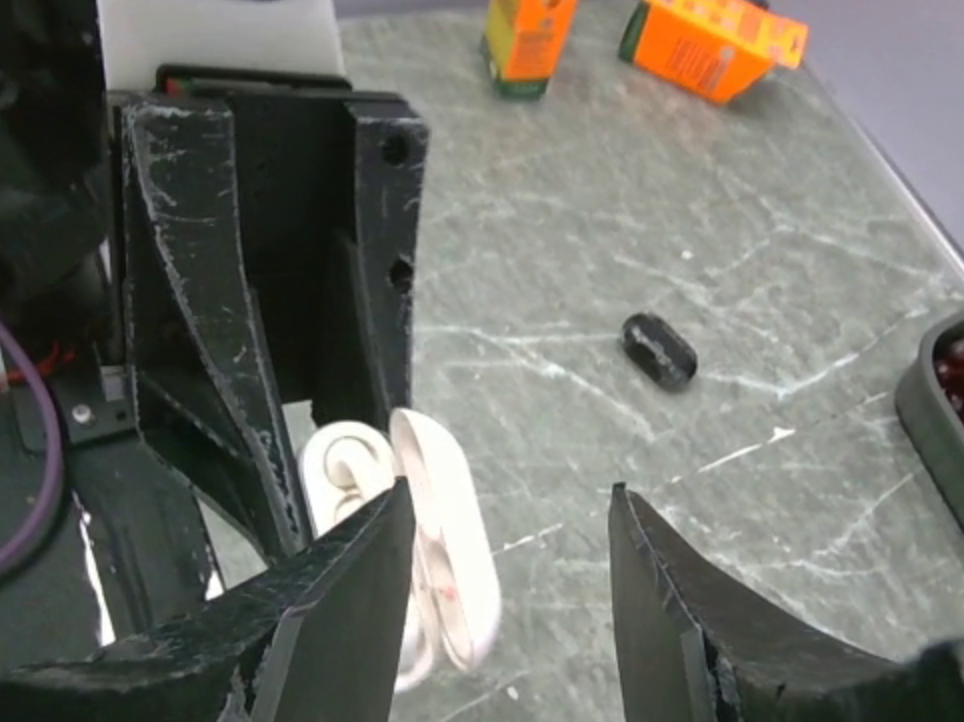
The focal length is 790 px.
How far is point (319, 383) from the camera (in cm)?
24.5
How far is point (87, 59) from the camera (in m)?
0.266
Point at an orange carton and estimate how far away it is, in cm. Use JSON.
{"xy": [695, 35], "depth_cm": 73.9}
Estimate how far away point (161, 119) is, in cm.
17.0
